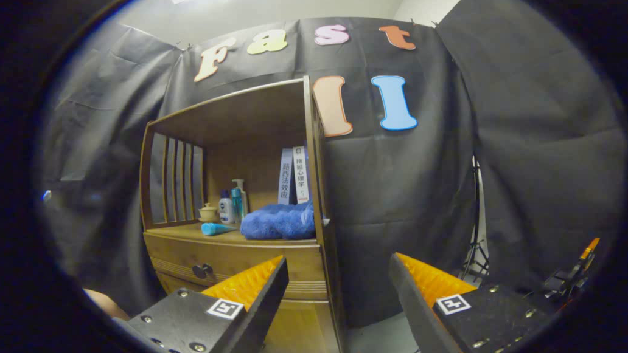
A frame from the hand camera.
Q1. How far away from the viewer does the blue fluffy cloth located at (x=280, y=223) sit?
A1. 360 mm

Q2. At what distance from the camera does the little pot located at (x=209, y=213) appear?
A2. 685 mm

Q3. How much distance separates the camera from the dark round knob located at (x=202, y=270)?
A3. 335 mm

